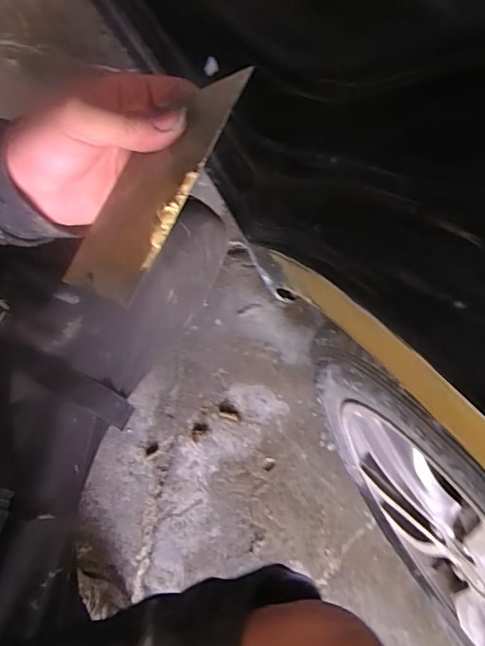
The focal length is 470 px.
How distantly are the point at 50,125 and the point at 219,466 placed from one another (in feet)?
2.207

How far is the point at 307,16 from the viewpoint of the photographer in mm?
499

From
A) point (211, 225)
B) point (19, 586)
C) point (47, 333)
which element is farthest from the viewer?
point (211, 225)

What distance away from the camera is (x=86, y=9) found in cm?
100.4

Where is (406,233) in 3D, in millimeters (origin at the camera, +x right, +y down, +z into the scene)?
(89, -49, 254)

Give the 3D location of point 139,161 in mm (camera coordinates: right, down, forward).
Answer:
(-62, -98, 285)

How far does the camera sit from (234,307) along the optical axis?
889 millimetres

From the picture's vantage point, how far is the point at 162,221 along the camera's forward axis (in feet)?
0.791

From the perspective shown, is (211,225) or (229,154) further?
(211,225)

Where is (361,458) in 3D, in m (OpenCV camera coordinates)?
(0.174, 0.197, 0.685)

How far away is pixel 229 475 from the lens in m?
0.825

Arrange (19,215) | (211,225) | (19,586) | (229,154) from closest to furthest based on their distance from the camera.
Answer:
(19,215)
(19,586)
(229,154)
(211,225)

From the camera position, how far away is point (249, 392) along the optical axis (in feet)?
2.791

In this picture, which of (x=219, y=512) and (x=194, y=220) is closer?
(x=194, y=220)

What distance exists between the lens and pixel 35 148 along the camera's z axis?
0.277m

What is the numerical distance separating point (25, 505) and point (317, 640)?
353 mm

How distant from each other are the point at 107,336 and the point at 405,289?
380 millimetres

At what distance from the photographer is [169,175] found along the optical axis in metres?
0.265

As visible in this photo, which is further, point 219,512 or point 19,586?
point 219,512

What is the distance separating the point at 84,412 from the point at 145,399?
342 mm

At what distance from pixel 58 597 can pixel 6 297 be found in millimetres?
302

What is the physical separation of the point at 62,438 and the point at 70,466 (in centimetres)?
3.1

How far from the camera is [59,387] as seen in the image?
0.486 meters
